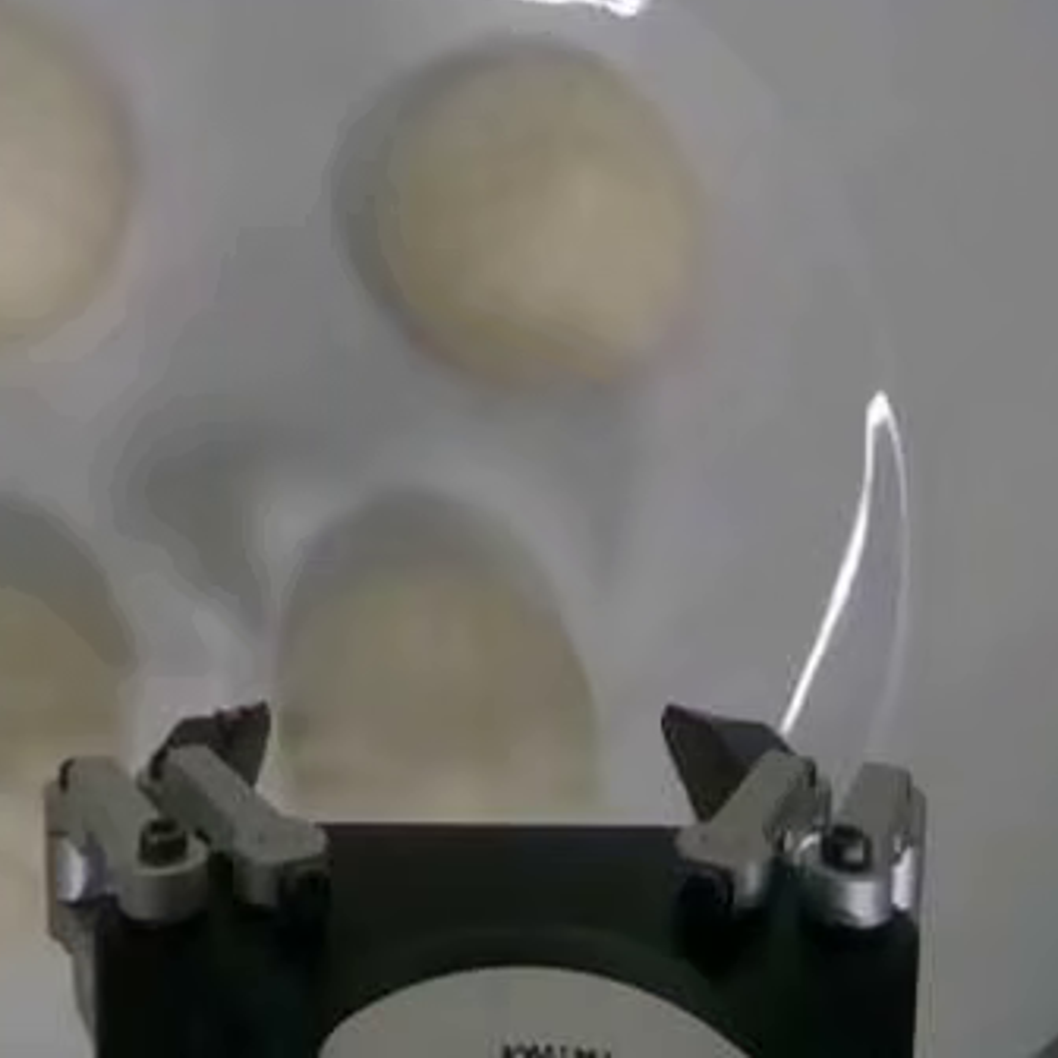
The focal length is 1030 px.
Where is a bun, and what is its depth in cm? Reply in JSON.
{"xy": [426, 672], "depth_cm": 26.3}
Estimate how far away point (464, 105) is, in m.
0.27
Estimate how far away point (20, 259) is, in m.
0.25
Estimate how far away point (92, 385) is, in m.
0.26
